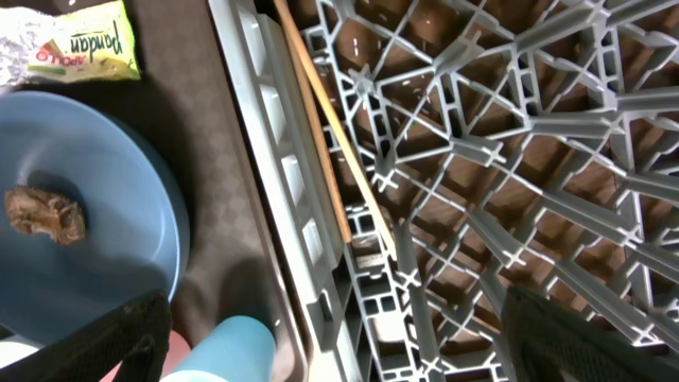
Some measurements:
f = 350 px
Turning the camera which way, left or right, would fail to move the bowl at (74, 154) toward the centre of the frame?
right
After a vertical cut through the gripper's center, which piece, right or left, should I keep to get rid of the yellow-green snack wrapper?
right
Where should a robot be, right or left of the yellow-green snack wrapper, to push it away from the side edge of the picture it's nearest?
left
